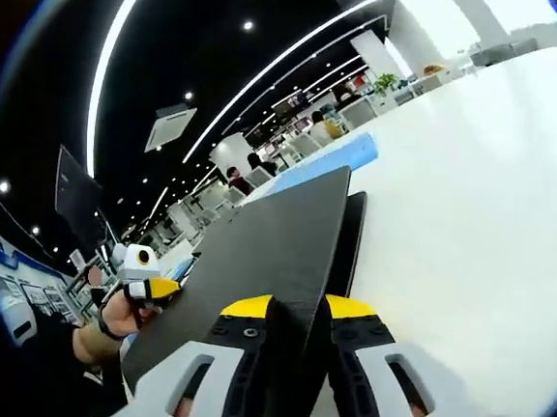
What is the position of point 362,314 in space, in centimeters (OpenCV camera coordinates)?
(4.0, 5.2, 8.4)

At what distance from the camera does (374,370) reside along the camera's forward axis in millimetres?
48

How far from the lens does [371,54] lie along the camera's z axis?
14.028 ft

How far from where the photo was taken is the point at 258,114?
18.136 ft

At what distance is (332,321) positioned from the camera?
0.082 meters

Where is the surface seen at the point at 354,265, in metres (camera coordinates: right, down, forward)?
(0.060, 0.047, 0.152)

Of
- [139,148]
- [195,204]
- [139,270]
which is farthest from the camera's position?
[195,204]

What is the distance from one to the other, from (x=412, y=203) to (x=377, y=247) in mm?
61

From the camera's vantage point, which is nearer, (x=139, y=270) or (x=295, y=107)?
(x=139, y=270)

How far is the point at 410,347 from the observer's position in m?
0.054

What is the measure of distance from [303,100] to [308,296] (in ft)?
12.605

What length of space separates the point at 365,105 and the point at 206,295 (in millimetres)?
2689

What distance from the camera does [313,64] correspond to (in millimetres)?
5105

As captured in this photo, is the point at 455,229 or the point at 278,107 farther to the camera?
the point at 278,107

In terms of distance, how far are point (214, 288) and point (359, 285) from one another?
13.4cm

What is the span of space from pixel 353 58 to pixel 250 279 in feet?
23.228

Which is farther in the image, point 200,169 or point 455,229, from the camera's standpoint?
point 200,169

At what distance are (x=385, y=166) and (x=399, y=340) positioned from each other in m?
0.270

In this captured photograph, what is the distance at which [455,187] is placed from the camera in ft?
0.434

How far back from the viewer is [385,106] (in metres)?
2.482

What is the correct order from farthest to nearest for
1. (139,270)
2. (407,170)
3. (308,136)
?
(308,136)
(139,270)
(407,170)

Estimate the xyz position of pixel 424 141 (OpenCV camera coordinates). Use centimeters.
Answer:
(23.4, -11.1, 25.8)

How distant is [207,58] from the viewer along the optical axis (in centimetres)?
260.6
